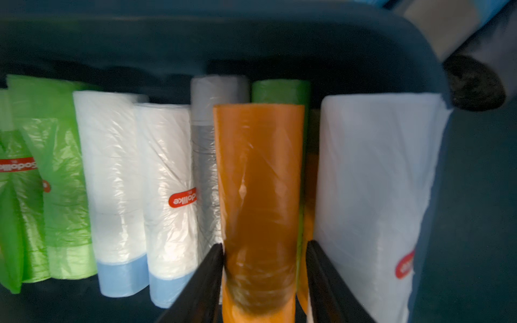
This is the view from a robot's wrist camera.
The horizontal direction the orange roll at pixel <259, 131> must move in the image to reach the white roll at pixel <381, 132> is right.
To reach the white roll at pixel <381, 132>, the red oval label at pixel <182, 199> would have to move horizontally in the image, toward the right.
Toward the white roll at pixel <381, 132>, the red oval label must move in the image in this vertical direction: up.
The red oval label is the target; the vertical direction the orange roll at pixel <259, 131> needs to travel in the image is down.
